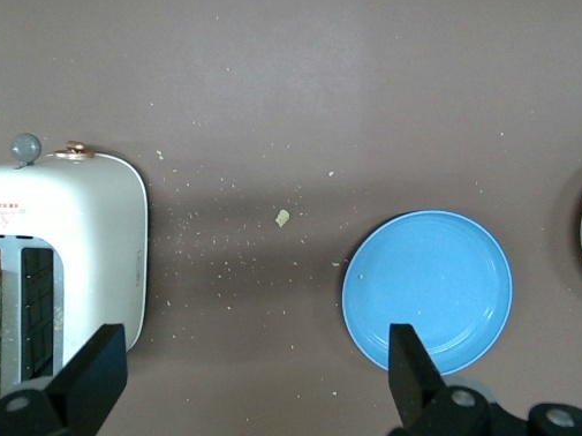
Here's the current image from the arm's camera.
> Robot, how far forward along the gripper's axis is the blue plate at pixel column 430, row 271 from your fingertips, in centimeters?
35cm ahead.
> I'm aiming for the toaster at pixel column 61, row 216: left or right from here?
Left.
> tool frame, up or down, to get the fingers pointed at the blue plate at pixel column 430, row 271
Shift down.
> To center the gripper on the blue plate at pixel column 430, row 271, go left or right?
Right!
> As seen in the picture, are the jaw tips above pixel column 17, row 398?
Yes.
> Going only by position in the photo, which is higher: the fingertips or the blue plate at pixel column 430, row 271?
The blue plate at pixel column 430, row 271 is higher in the photo.
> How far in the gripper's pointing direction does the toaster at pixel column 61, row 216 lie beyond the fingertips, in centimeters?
Looks like 18cm.
